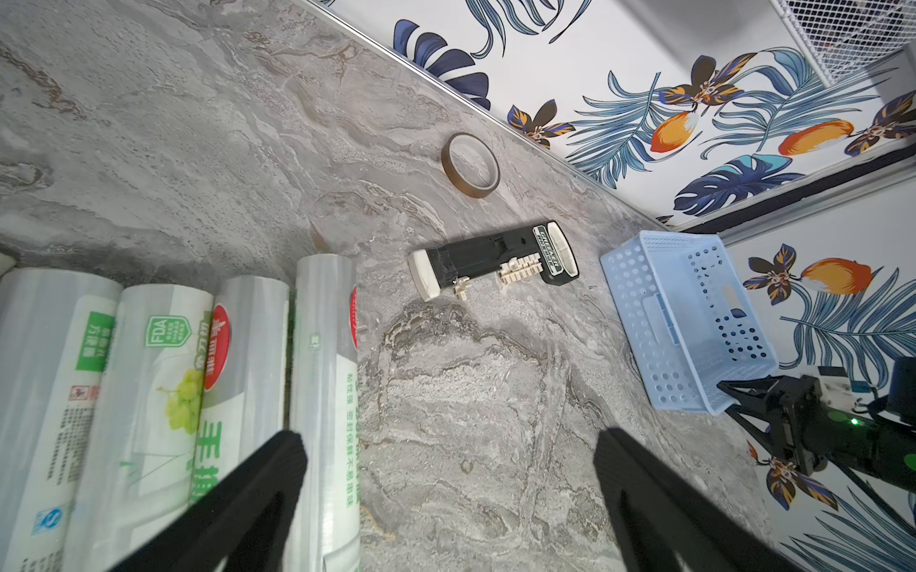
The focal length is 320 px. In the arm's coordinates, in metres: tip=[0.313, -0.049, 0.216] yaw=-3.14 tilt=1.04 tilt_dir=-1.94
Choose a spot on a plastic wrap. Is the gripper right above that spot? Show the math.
Plastic wrap: pixel (135, 483)
Spot straight below the gripper: (328, 444)
Gap right in the picture: about -0.094 m
Gap up in the picture: about -0.017 m
Picture right, in the arm's axes = (cos(yaw), sin(yaw)) = (cos(-3.14), sin(-3.14)) = (-1.000, -0.002)
Picture up, in the arm's axes = (-sin(yaw), cos(yaw)) = (0.002, -1.000)
Move = gap right * picture right + gap up * picture up = -0.094 * (-1.000, -0.002) + (-0.017) * (0.002, -1.000) = (0.094, 0.017) m
Goal = tip + move = (0.313, -0.049) + (0.094, 0.017) = (0.407, -0.032) m
Distance to move = sqrt(0.094^2 + 0.017^2) = 0.096 m
Lined up (within 0.02 m)? 0.096 >= 0.02, so no
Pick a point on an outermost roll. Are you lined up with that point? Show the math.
Outermost roll: pixel (322, 543)
Spot straight below the gripper: (328, 444)
Gap right in the picture: about 0.005 m
Gap up in the picture: about -0.051 m
Picture right, in the arm's axes = (cos(yaw), sin(yaw)) = (cos(-3.14), sin(-3.14)) = (-1.000, -0.002)
Picture up, in the arm's axes = (-sin(yaw), cos(yaw)) = (0.002, -1.000)
Move = gap right * picture right + gap up * picture up = 0.005 * (-1.000, -0.002) + (-0.051) * (0.002, -1.000) = (-0.005, 0.051) m
Goal = tip + move = (0.313, -0.049) + (-0.005, 0.051) = (0.308, 0.002) m
Distance to move = sqrt((-0.005)^2 + 0.051^2) = 0.051 m
Lined up (within 0.02 m)? 0.051 >= 0.02, so no
